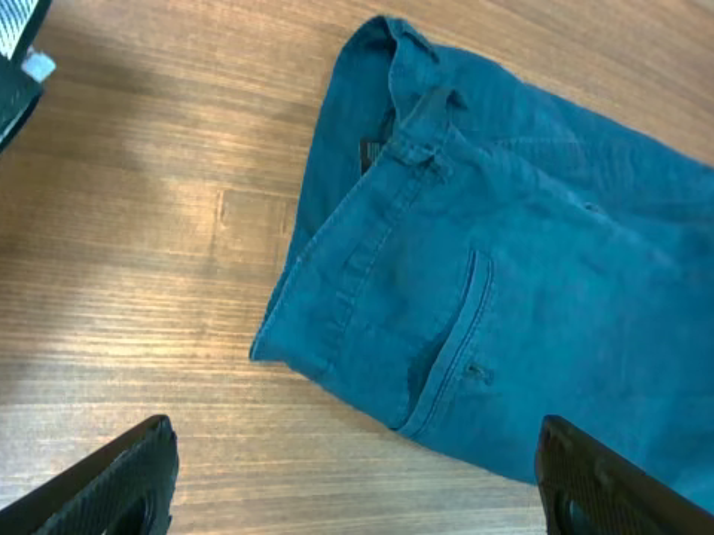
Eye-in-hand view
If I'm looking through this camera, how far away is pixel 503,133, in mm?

340 mm

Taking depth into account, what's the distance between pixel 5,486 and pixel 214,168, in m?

0.182 m

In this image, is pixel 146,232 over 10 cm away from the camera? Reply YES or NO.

YES

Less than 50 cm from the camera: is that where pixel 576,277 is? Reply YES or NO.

YES

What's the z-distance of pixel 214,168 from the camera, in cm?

27.1 cm

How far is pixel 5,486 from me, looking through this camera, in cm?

21.8 cm

